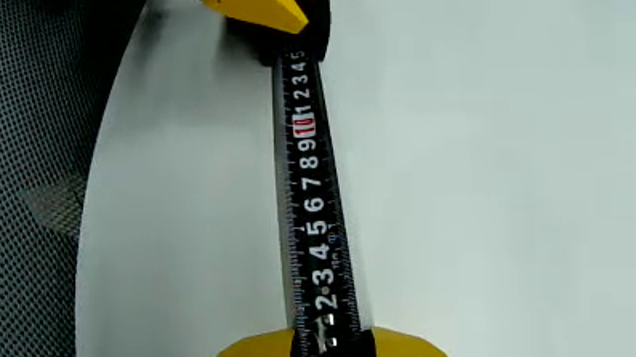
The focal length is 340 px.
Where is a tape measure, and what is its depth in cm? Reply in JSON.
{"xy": [314, 236], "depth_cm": 12.1}
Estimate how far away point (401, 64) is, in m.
0.192
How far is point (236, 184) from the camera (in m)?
0.159
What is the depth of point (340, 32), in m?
0.204
